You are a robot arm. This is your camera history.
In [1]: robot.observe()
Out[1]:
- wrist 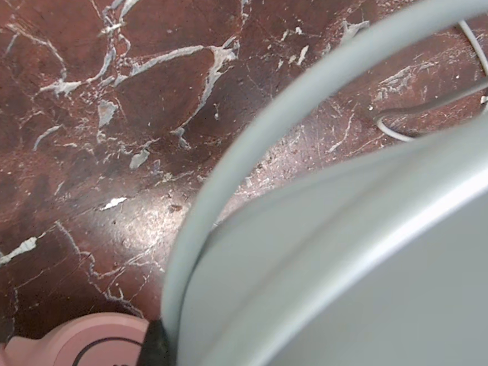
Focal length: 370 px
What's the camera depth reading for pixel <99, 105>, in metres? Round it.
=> 0.19
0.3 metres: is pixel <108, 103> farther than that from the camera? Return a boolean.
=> False
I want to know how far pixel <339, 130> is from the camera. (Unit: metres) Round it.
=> 0.27
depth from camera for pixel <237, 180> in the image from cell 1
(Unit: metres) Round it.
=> 0.08
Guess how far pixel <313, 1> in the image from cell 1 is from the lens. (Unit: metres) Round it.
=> 0.23
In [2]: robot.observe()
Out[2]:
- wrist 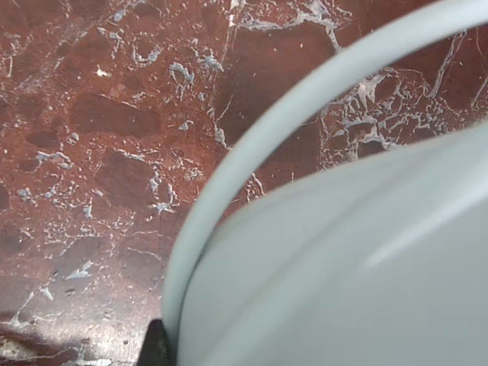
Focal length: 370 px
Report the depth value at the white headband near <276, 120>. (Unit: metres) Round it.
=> 0.07
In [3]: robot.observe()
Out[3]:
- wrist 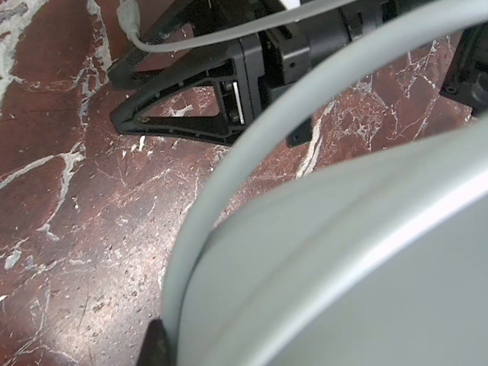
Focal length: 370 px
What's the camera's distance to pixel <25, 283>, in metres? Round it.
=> 0.25
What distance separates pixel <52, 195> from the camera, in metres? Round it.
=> 0.25
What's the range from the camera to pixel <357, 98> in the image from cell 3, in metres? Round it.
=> 0.44
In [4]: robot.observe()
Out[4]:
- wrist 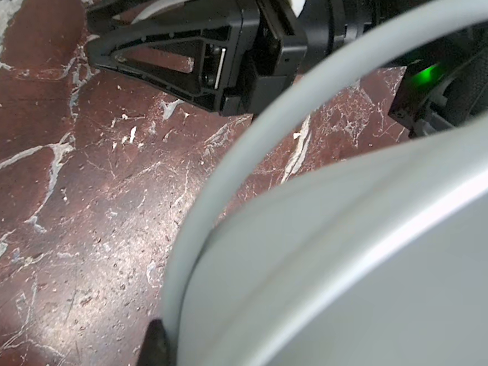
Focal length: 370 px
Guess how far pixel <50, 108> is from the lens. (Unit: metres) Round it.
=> 0.24
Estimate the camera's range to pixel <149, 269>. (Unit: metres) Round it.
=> 0.31
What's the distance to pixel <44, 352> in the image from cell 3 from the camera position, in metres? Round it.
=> 0.26
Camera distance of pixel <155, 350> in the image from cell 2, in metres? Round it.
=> 0.08
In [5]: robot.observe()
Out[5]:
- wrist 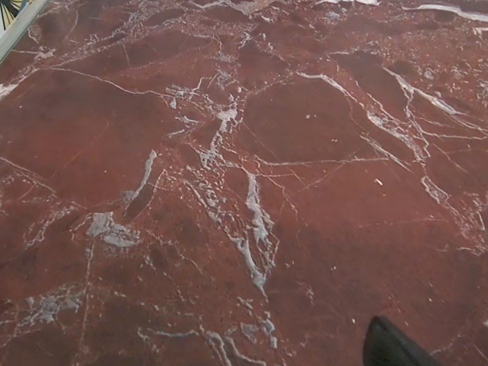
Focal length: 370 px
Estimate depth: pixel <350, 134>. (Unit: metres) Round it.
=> 0.27
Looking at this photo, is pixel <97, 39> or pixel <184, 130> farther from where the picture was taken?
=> pixel <97, 39>
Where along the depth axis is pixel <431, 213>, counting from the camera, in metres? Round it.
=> 0.24
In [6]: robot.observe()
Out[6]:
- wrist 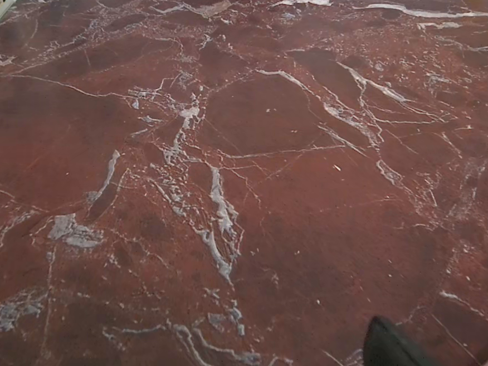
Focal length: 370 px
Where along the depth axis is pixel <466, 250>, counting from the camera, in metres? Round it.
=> 0.23
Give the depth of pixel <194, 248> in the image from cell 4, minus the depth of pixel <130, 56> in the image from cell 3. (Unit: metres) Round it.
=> -0.13
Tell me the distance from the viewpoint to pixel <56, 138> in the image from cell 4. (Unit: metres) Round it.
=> 0.24
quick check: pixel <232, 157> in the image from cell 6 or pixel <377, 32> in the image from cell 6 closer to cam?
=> pixel <232, 157> in the image from cell 6
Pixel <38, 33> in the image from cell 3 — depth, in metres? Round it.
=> 0.23
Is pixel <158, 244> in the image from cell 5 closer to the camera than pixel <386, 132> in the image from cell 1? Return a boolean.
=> True
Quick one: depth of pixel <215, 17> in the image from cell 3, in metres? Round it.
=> 0.21
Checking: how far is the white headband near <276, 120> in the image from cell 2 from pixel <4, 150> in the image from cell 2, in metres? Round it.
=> 0.18
